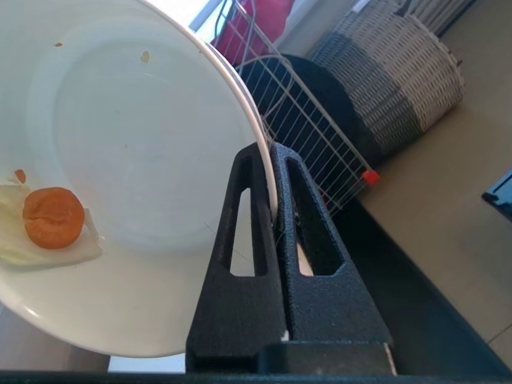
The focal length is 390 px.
| estimated width of the wicker basket seen at [391, 63] | 260 millimeters |
| physical length of the wicker basket seen at [391, 63] | 372 millimeters |
| the plain white round deep bowl seen at [65, 87] to the wicker basket seen at [391, 63] dist | 940 millimeters |
| measured depth of the plain white round deep bowl seen at [65, 87] | 178 millimeters |
